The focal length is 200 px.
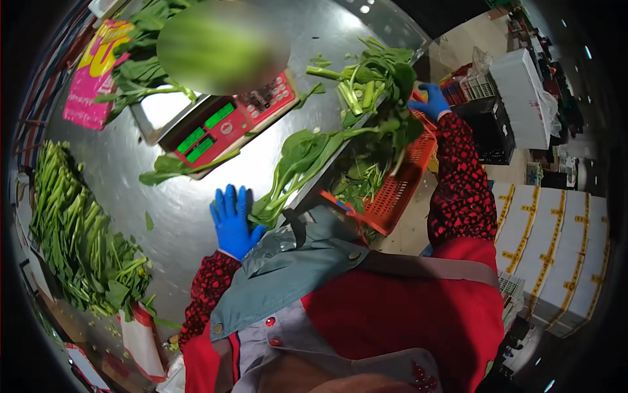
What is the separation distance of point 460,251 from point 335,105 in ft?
1.359

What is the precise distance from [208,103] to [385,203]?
0.746 metres

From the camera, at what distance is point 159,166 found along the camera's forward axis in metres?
0.364

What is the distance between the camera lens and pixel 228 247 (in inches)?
15.66

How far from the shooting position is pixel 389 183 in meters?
0.859

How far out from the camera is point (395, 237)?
4.670 ft

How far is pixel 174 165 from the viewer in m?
0.338

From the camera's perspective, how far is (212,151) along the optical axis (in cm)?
37.9

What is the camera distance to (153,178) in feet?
1.188

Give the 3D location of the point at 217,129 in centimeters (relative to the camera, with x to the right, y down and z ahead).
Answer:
(-19.9, -12.7, 36.1)

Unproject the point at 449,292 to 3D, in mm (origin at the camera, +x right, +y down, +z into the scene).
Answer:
(127, 95, 140)

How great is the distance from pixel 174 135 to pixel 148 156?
0.146 meters

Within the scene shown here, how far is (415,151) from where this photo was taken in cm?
81.0

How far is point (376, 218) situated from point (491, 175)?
1793 mm

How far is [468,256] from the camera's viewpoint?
168 millimetres

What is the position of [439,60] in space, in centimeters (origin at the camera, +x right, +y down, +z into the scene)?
(113.3, -119.7, 126.6)

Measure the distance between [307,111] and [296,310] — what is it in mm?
406

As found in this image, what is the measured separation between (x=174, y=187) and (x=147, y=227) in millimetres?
138
